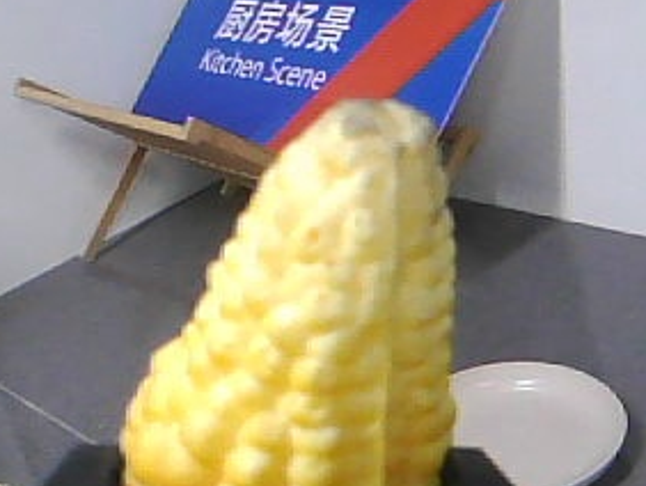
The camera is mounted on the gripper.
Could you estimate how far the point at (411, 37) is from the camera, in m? approximately 1.213 metres
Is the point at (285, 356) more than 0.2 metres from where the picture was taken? no
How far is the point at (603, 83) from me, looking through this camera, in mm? approximately 1220 millimetres
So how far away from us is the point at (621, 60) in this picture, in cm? approximately 119.1 centimetres
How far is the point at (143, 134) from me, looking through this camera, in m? approximately 1.256 metres
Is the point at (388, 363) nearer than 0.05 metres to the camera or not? no
